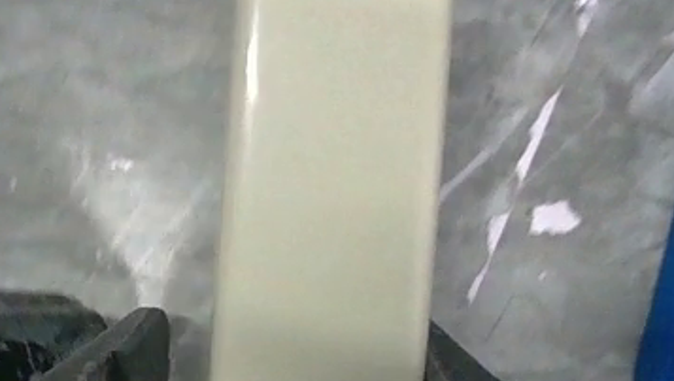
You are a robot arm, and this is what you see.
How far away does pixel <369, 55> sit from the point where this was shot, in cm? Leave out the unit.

10.8

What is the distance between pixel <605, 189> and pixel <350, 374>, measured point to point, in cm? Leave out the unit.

6.8

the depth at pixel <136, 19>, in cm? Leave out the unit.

14.6

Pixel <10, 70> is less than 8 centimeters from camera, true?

No

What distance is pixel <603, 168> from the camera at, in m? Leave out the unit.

0.152

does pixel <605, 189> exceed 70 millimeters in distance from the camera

Yes

